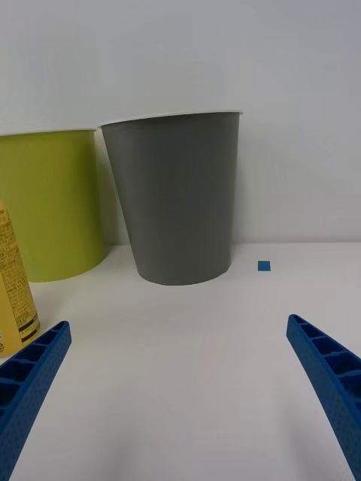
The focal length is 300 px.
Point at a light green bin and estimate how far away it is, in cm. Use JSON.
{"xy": [50, 194], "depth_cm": 43.5}
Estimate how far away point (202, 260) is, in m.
0.420
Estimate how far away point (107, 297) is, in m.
0.415
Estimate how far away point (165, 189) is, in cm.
37.3
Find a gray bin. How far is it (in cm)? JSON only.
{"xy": [176, 192], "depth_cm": 37.4}
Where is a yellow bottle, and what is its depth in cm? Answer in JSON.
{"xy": [19, 321], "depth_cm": 31.1}
